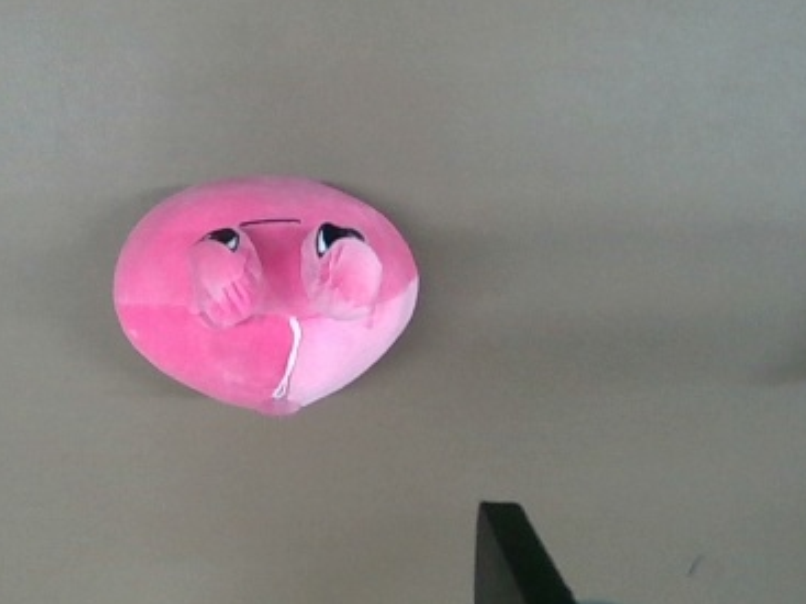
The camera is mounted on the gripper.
The arm's lateral step to align the jaws with the pink toy @ <264, 288> is 0.2 centimetres to the right.
Along the tool axis, the pink toy @ <264, 288> sits beyond the tool tip by 30.2 centimetres.
In tool coordinates, the vertical delta from the gripper's pointing axis to the pink toy @ <264, 288> is 0.5 centimetres up.
